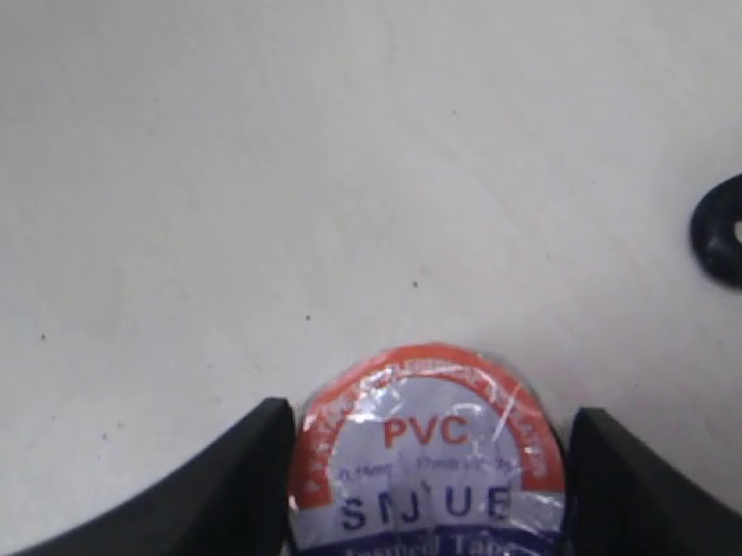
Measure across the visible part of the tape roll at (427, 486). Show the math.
Physical size: about 4.6 cm
Edge pixels: (289, 488), (566, 488)
Size in the image = 566 - 289 = 277 px
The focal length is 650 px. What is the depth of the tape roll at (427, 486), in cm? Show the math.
Distance = focal length * physical size / size in the image = 650 * 4.6 / 277 = 10.8 cm
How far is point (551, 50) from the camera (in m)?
0.161
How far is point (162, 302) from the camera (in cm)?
14.1
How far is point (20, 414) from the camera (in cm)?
13.4
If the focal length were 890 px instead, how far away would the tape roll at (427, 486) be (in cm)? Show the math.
Distance = focal length * physical size / size in the image = 890 * 4.6 / 277 = 14.8 cm
